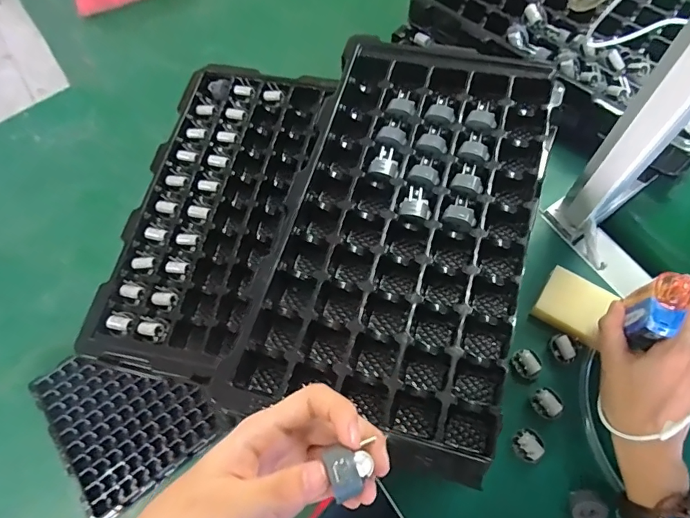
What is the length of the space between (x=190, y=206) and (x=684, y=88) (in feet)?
1.470

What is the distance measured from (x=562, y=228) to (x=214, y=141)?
1.303ft

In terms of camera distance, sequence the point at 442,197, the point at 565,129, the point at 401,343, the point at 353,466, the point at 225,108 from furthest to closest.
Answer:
the point at 225,108 > the point at 565,129 > the point at 442,197 > the point at 401,343 > the point at 353,466

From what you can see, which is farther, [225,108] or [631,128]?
[225,108]

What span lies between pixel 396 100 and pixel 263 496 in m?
0.334

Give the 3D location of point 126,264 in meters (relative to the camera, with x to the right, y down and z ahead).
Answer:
(-0.224, 0.005, 0.481)

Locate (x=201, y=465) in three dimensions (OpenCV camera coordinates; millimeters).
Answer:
(-75, 109, 241)

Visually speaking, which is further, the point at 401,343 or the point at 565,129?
the point at 565,129

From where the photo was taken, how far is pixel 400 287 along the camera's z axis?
0.363 m

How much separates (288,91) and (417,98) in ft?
0.632

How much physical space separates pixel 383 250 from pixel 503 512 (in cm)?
24.9

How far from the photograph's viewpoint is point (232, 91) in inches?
21.39

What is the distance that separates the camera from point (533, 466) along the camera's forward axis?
1.218 ft

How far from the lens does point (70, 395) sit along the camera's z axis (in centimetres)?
123.9

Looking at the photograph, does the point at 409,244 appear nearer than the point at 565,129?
Yes

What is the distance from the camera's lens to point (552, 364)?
1.330 ft

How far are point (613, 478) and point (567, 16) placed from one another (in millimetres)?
478

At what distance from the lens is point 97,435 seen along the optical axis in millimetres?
1197

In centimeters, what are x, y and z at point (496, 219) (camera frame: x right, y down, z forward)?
(12.3, -3.2, 34.9)

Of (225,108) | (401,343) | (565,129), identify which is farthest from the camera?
(225,108)

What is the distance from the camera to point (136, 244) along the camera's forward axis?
19.26 inches

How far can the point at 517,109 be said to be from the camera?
1.252ft

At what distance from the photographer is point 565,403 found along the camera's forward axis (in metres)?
0.385
